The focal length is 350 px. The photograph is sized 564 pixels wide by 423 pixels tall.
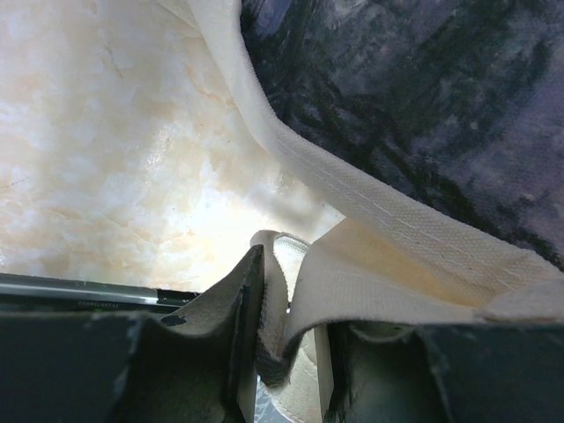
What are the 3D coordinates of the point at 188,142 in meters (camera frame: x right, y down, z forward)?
(-0.077, -0.054, 0.267)

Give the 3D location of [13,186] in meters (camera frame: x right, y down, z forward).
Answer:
(-0.198, -0.019, 0.247)

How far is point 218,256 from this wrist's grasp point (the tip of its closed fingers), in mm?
195

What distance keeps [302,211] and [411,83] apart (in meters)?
0.144

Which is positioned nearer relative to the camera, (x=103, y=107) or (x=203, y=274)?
(x=103, y=107)

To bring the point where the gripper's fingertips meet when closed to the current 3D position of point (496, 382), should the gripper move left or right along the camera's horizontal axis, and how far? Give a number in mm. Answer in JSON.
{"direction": "right", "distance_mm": 18}

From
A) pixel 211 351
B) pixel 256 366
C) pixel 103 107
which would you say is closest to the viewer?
pixel 211 351

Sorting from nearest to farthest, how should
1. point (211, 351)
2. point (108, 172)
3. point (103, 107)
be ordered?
point (211, 351), point (103, 107), point (108, 172)

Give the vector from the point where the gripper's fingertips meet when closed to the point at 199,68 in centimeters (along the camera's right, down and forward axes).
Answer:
(-6.3, -12.1, 9.4)

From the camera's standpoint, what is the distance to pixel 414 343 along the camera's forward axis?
0.039m

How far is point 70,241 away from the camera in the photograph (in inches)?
11.06

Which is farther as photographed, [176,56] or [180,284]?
[180,284]

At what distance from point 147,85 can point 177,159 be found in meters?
0.058

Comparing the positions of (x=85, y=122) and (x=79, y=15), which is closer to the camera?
(x=79, y=15)

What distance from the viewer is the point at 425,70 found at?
0.263 m

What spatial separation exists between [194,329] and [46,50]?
232 millimetres

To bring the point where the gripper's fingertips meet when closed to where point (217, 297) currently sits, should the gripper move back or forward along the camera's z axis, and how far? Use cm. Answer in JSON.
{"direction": "back", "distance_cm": 5.6}

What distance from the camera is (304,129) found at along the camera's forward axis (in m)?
0.279

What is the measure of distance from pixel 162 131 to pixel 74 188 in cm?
8.0

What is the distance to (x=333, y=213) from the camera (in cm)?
34.3

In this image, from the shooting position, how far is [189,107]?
254mm

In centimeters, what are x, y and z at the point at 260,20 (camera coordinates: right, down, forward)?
(-1.8, -13.4, 23.8)

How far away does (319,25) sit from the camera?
0.832 feet

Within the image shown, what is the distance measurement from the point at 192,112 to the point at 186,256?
0.135 meters

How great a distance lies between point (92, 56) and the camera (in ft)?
0.726

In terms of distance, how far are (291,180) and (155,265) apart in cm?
14.7

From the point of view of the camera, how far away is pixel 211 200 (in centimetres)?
29.9
